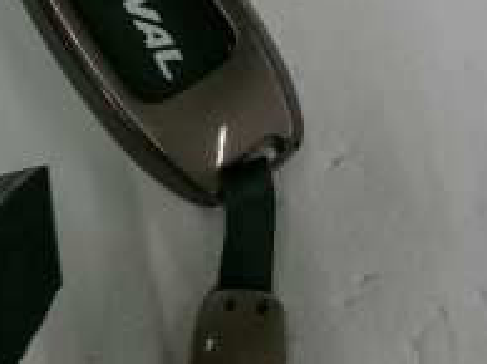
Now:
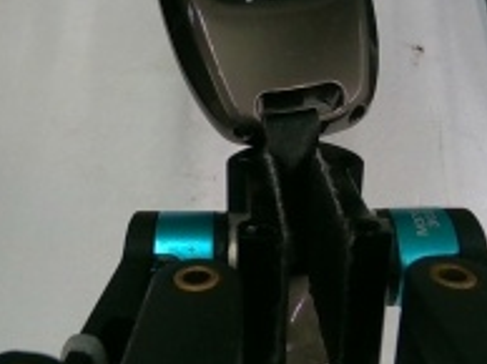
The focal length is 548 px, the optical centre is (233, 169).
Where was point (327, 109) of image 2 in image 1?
on the gripper
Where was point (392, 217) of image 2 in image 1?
on the gripper
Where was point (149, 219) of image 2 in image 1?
on the gripper
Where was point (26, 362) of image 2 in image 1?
on the gripper
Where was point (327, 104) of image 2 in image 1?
on the gripper
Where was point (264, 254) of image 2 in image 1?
on the gripper
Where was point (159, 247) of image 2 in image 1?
on the gripper
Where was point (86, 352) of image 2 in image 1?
on the gripper
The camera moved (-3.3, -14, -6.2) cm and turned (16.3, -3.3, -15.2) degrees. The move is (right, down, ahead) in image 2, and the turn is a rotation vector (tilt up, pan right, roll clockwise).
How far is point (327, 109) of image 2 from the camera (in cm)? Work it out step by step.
In image 1: it moves with the camera, so can't triangulate
Estimated depth ≈ 8.8 cm
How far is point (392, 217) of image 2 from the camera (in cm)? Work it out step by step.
In image 1: it moves with the camera, so can't triangulate
Estimated depth ≈ 8.6 cm
